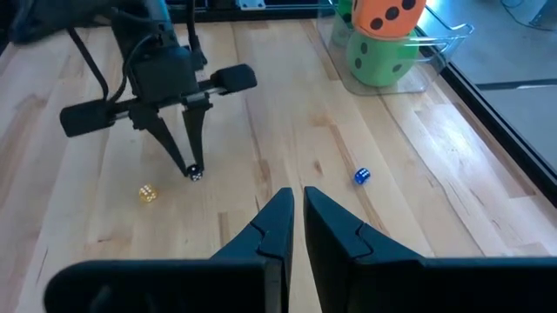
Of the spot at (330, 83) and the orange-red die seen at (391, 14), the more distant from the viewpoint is the spot at (330, 83).
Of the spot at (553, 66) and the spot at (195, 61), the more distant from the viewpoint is the spot at (553, 66).
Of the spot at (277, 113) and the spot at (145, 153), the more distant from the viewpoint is the spot at (277, 113).
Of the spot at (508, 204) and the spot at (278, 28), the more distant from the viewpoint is the spot at (278, 28).
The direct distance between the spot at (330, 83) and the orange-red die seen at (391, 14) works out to 13.2 cm.
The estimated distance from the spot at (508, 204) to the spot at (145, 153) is 45.1 cm.
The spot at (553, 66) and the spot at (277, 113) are 281.1 cm apart.
